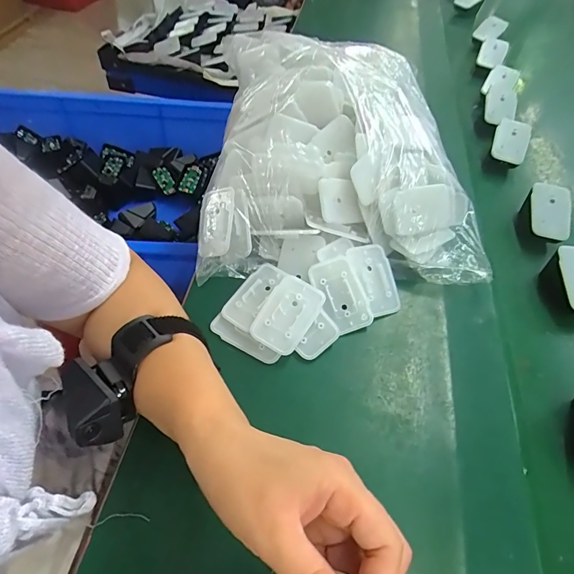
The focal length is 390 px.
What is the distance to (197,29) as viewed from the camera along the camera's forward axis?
3.160ft

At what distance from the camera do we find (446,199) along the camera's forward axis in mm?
388

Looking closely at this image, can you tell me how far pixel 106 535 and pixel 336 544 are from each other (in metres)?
0.16

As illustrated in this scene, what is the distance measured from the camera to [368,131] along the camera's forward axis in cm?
37.4

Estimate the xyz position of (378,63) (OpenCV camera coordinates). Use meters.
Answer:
(0.100, -0.243, 0.426)

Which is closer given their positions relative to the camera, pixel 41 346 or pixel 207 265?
pixel 41 346

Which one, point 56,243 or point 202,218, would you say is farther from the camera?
point 202,218

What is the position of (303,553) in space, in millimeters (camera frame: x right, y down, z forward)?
(7, 121, 178)

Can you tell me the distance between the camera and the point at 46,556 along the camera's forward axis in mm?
260

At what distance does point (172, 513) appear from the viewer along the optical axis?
0.882ft

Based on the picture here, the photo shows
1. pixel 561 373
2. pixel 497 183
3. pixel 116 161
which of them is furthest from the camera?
pixel 116 161

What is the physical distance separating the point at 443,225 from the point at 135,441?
1.104 ft

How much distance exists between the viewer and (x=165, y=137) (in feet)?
2.57

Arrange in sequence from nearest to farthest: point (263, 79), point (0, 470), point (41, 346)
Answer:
point (0, 470)
point (41, 346)
point (263, 79)

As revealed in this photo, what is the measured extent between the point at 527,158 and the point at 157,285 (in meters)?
0.46

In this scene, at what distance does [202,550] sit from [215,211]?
282 millimetres

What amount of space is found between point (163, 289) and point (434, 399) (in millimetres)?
241

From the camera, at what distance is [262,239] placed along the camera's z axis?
1.249 feet

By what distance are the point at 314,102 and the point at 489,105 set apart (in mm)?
324

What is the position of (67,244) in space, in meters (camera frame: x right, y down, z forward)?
(-0.144, -0.028, 0.255)

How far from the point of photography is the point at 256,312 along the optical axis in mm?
350

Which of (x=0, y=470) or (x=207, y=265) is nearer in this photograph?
(x=0, y=470)

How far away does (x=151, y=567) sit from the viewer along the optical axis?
0.25 metres
